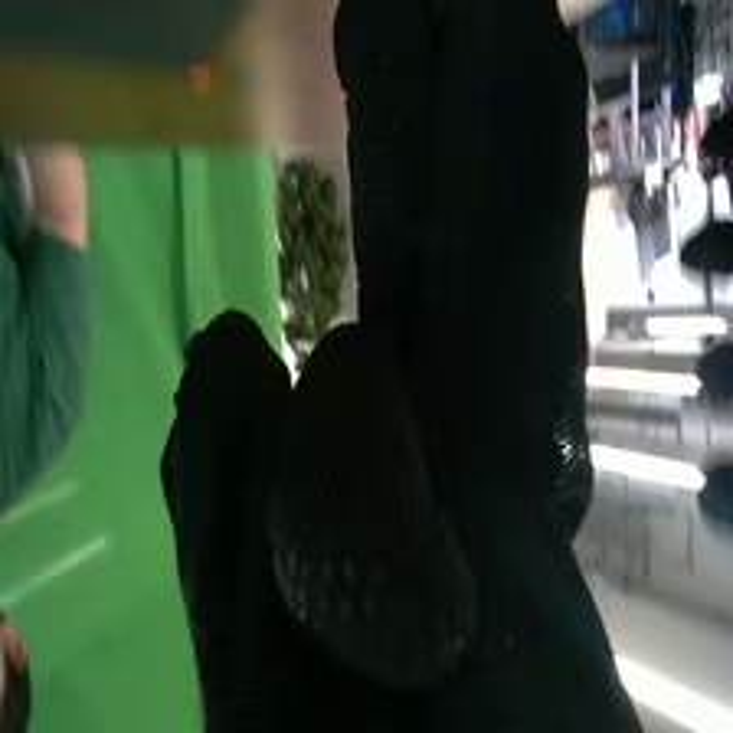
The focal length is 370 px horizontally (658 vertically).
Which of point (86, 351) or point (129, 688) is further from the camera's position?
point (129, 688)

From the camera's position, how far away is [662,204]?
2526mm

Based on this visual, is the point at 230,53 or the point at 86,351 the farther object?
the point at 86,351

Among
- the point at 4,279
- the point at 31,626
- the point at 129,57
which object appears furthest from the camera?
the point at 31,626

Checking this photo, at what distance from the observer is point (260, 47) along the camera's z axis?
0.246m

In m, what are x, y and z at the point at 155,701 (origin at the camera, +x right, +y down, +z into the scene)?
(-0.664, 0.587, 1.131)

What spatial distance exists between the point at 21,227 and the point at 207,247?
2.048ft

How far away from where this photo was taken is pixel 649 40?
1.704m

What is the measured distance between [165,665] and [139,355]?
552 millimetres

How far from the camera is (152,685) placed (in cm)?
112.5

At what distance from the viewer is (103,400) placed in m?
1.043

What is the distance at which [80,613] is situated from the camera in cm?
100.1

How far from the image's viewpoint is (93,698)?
3.390ft

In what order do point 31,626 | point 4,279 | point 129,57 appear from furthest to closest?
1. point 31,626
2. point 4,279
3. point 129,57

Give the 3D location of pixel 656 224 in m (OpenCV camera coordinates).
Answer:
(1.987, -0.548, 2.546)

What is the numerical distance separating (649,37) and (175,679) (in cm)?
243.9

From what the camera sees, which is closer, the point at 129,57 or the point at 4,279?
the point at 129,57

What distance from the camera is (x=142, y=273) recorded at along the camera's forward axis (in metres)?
1.135

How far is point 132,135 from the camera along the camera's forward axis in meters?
0.320

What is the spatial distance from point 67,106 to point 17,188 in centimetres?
62.8

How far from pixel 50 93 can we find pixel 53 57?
0.127 feet

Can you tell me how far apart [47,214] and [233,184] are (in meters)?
0.707

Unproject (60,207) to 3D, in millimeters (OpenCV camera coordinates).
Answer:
(-596, -169, 705)
